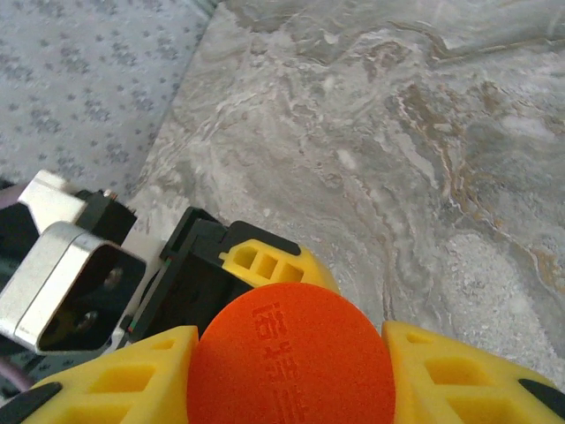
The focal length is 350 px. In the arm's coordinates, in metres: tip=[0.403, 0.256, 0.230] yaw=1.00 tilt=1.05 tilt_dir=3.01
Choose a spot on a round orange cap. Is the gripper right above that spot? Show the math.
Round orange cap: at (291, 353)
Going straight down, the gripper lands at: (287, 343)
Gap right in the image ~ 0.007 m
Gap up in the image ~ -0.004 m
Image right, in the arm's axes = (cos(yaw), sin(yaw)) = (cos(1.00), sin(1.00)) = (0.540, 0.841)
Image up, in the arm's axes = (-sin(yaw), cos(yaw)) = (-0.841, 0.540)
Move = gap right * image right + gap up * image up = 0.007 * (0.540, 0.841) + (-0.004) * (-0.841, 0.540) = (0.007, 0.004) m
Goal = tip + move = (0.403, 0.256) + (0.007, 0.004) = (0.410, 0.260) m
Distance to move = sqrt(0.007**2 + 0.004**2) = 0.008 m
Lined up (within 0.02 m)? 0.008 < 0.02, so yes
